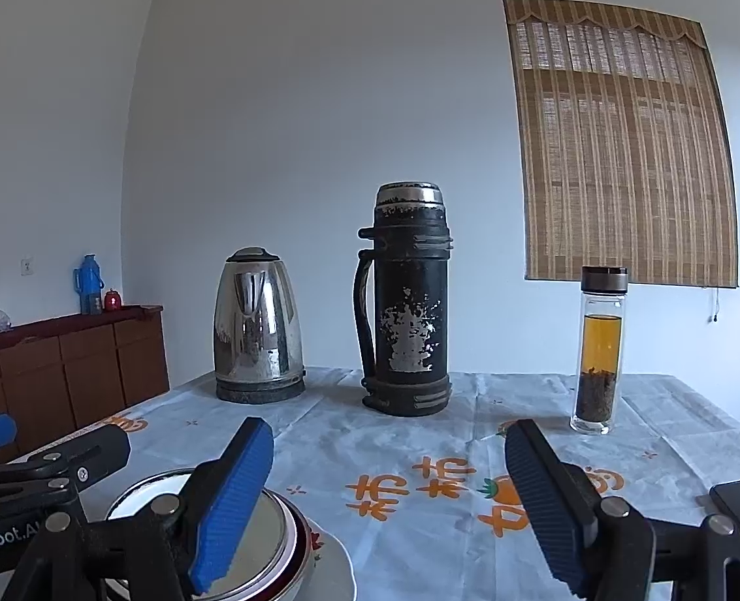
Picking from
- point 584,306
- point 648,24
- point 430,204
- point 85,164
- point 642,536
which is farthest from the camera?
point 85,164

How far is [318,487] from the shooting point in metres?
0.36

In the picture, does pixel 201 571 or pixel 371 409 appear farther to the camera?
pixel 371 409

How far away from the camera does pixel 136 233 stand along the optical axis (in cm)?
236.2

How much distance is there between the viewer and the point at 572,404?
0.55 meters

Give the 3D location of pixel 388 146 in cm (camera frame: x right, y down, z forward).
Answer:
(8.5, -73.1, 180.5)

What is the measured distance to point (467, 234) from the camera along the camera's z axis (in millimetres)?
1754

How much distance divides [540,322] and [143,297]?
94.37 inches

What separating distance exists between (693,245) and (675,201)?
0.23 metres

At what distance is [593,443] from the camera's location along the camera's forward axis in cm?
41.4

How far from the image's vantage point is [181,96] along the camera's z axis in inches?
84.87

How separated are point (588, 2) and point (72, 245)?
3.31 meters

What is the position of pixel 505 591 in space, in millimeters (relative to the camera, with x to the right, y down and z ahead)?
(91, 198, 209)

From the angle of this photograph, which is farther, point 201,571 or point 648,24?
point 648,24

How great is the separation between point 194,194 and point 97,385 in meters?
1.23

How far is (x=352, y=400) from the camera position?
0.62 meters

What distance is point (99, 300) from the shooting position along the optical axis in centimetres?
212.2

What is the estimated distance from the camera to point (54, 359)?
1.54 meters

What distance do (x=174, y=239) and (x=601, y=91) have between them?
8.257 ft

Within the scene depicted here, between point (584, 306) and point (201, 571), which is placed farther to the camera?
point (584, 306)

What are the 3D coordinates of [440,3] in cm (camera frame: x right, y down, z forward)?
(34.4, -155.2, 164.5)

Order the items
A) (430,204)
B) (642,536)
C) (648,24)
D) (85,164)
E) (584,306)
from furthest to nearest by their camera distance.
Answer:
(85,164), (648,24), (430,204), (584,306), (642,536)

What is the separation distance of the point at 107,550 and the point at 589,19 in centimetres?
234.7
